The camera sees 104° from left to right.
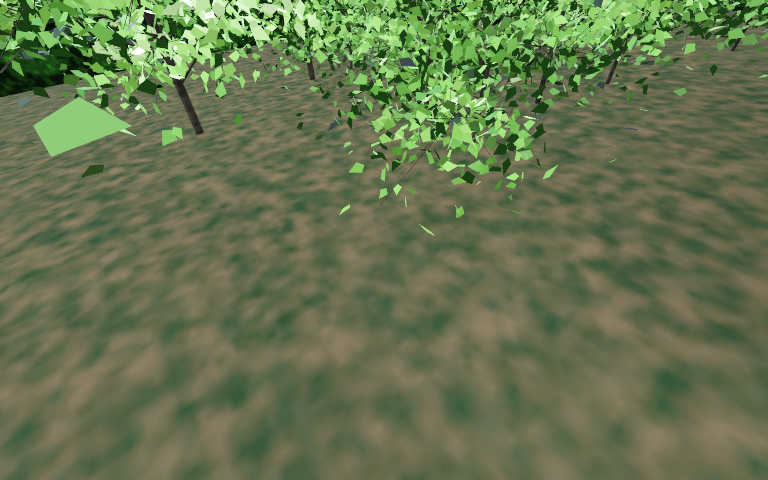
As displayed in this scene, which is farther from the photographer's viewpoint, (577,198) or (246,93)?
(246,93)

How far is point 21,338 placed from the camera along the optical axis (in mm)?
1217

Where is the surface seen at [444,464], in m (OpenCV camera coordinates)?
(0.158, 0.585, 0.793)

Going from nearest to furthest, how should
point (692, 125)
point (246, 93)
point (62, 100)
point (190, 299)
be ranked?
point (190, 299), point (692, 125), point (246, 93), point (62, 100)

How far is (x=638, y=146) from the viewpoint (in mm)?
1998

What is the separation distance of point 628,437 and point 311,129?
9.081 feet

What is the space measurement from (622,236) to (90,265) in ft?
8.411

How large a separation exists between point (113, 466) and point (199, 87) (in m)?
4.903

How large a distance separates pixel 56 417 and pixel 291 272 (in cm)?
85.4

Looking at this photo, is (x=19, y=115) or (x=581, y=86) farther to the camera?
(x=19, y=115)

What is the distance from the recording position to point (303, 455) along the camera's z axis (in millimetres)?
834

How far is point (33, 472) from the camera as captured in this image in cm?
85.6

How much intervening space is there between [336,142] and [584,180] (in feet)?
5.739

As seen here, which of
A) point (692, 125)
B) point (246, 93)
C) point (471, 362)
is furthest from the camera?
point (246, 93)

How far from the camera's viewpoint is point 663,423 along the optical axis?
0.822 meters

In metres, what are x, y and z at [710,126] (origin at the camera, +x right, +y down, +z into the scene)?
(2.288, -0.795, 2.131)

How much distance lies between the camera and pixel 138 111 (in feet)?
12.014

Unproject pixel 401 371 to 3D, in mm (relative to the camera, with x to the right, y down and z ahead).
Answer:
(57, 428, 989)

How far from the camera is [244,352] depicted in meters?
1.088

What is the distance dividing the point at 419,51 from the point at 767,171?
201.9 cm

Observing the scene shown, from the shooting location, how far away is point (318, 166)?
7.078 feet

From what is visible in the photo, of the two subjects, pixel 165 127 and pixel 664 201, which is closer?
pixel 664 201

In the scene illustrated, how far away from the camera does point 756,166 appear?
1.711 meters
